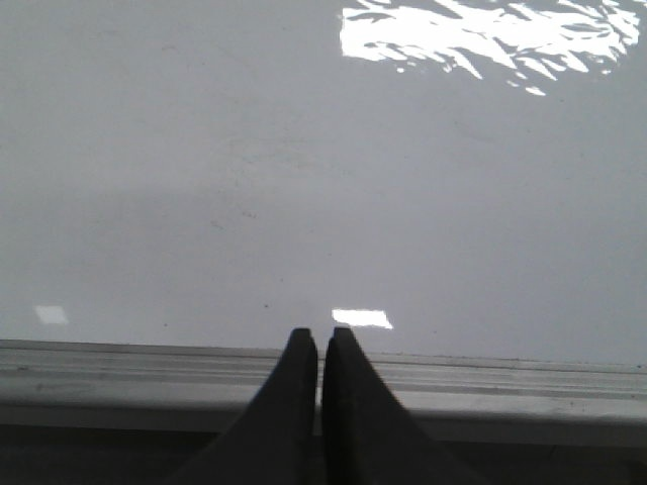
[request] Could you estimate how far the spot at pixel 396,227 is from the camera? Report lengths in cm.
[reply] 17.7 centimetres from the camera.
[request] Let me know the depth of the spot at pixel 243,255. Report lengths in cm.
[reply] 17.2 centimetres.
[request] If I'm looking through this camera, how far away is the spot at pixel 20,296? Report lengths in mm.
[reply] Close to 164 millimetres.
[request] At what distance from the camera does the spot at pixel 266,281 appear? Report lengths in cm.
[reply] 17.1 centimetres.
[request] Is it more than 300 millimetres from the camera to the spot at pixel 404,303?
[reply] no
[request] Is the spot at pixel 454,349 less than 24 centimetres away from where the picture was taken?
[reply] yes
